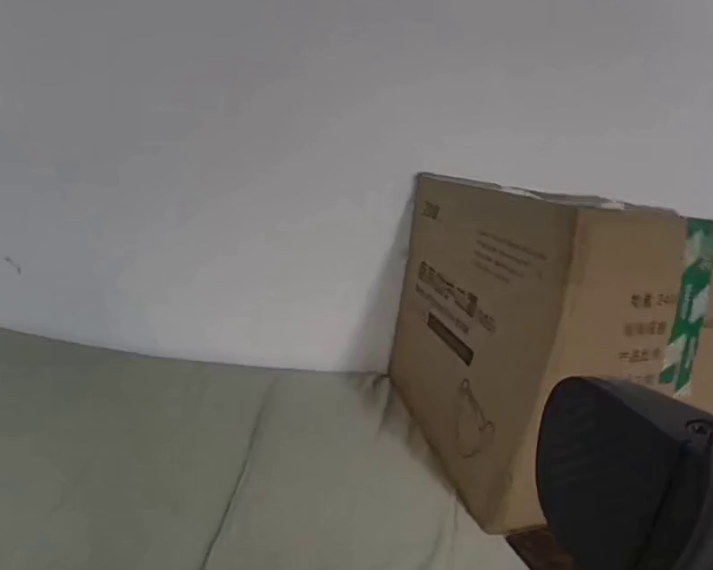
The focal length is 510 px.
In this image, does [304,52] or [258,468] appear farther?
[304,52]

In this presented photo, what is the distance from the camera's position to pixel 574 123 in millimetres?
1252

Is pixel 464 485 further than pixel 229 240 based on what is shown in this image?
No

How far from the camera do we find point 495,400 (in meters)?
0.79

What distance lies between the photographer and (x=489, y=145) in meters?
1.20

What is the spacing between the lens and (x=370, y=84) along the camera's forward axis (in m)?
1.09

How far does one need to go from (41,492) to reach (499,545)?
2.114 ft

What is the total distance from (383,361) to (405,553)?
0.64 m

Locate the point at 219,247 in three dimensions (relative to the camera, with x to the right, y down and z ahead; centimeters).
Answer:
(-30.3, -7.8, 110.1)

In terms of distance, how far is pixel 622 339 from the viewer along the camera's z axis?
0.68 m

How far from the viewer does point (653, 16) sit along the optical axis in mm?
1242

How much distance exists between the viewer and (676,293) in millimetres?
689

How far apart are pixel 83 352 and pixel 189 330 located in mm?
251

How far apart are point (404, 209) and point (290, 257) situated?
0.29 m

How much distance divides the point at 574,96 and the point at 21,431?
144.3 cm

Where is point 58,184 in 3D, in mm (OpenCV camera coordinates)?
(-657, -199, 975)

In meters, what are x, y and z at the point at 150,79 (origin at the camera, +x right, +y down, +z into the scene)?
(-0.441, -0.435, 0.963)

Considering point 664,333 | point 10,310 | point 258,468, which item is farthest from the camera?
point 10,310

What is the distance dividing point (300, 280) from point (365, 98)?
440 millimetres

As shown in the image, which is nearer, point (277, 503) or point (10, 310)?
point (277, 503)

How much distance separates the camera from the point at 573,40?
1.19m

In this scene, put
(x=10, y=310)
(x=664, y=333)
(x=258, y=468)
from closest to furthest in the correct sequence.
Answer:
(x=664, y=333) < (x=258, y=468) < (x=10, y=310)

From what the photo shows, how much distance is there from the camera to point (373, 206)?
1.17 m
